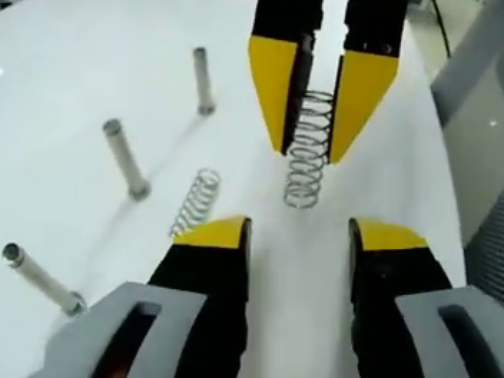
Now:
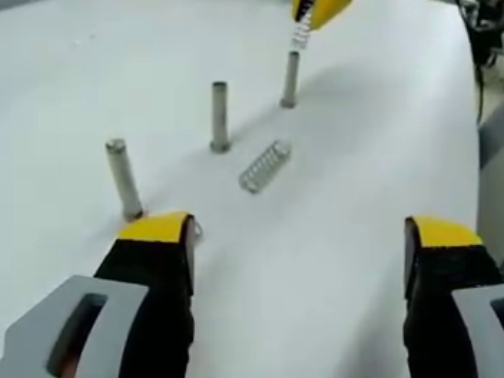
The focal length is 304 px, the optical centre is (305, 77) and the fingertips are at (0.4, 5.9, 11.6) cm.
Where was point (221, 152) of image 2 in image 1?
[142, 197]
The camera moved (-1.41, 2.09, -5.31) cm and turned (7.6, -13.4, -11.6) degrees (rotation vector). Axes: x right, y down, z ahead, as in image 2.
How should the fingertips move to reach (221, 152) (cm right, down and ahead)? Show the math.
Match in image 1: (142, 197)
Lens distortion: too large to triangulate
Estimated depth ≈ 23.1 cm
Right of the camera ≈ -6.7 cm
Down from the camera ≈ 6.0 cm
From the fingertips = (right, down, depth) - fingertips = (-6.7, 6.0, 23.1) - (0.4, 5.9, 11.6) = (-7.1, 0.1, 11.5) cm
Between the fingers? no
